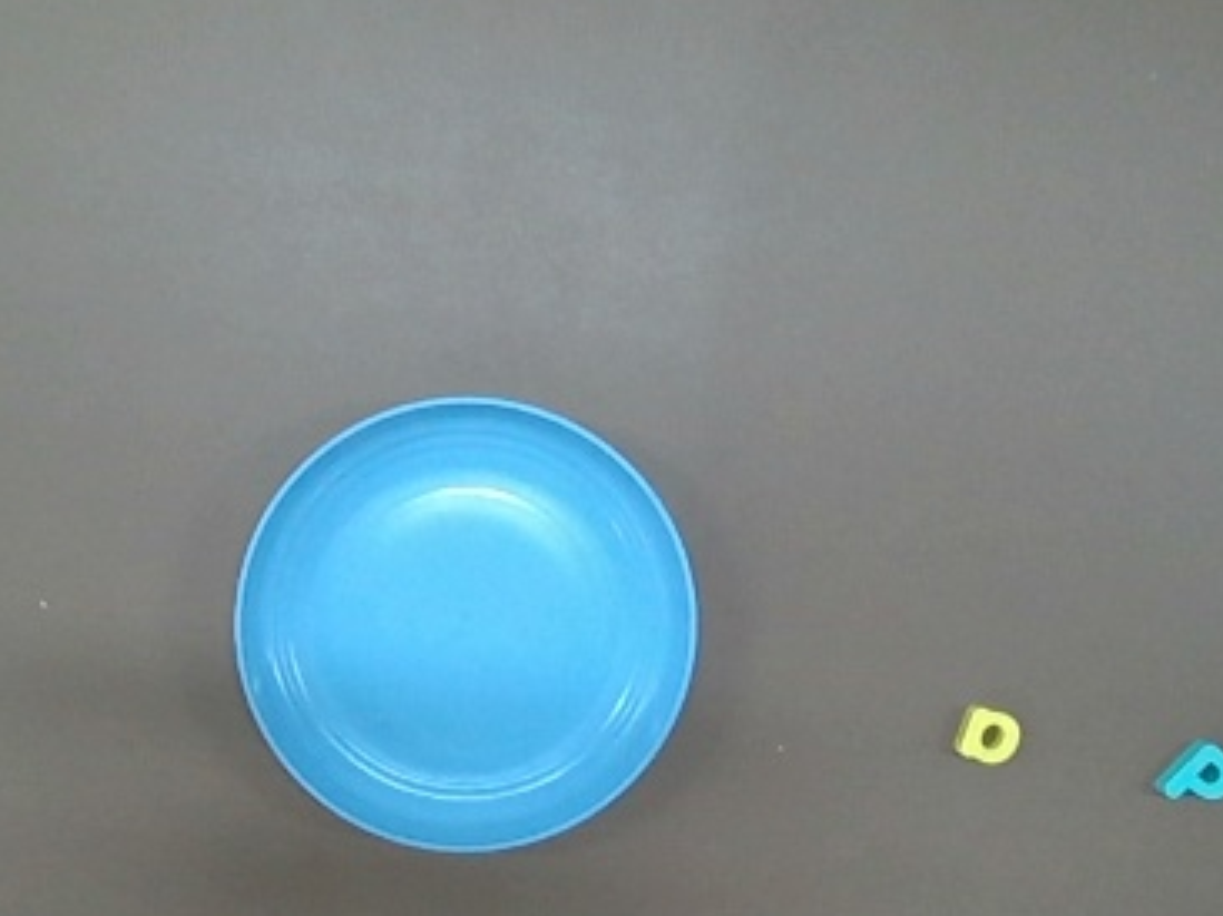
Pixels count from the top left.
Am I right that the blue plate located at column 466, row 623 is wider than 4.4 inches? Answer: yes
